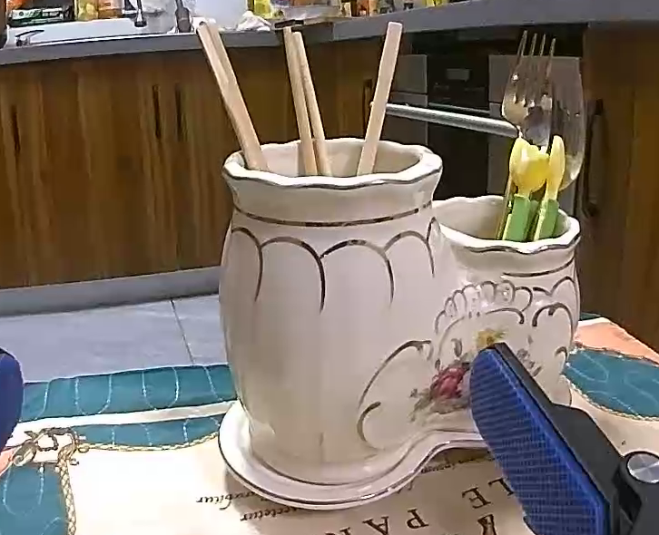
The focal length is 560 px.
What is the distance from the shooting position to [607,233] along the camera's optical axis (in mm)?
665

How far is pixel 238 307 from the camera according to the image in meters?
0.21

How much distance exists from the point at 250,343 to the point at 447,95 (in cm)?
84.9

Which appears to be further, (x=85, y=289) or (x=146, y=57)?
(x=85, y=289)

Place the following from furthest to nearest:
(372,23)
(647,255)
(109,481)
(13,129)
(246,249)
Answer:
(13,129) > (372,23) > (647,255) > (109,481) > (246,249)

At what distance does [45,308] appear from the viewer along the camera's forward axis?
150.6 cm

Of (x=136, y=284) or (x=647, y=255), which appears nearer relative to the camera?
(x=647, y=255)

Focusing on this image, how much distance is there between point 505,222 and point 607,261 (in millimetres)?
480

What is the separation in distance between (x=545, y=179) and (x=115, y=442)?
0.26 meters

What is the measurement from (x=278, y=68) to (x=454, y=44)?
76.7cm

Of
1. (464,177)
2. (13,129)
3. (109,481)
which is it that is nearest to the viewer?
(109,481)

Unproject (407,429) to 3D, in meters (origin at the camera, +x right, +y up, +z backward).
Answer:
(0.034, -0.068, -0.227)

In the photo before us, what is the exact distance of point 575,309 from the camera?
242 mm

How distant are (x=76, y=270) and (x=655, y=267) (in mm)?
1448

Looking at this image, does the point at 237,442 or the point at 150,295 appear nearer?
the point at 237,442

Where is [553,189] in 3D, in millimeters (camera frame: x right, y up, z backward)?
(114, 36, -266)

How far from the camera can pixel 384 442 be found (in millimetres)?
223

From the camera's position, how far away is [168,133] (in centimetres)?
148.4

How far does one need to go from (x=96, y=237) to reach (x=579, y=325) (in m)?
1.40

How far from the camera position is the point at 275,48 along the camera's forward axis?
1.52 metres

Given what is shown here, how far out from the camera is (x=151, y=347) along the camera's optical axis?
4.538 feet

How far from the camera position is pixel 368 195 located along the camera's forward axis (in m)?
0.18

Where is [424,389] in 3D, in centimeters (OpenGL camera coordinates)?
(3.9, -4.9, -21.9)
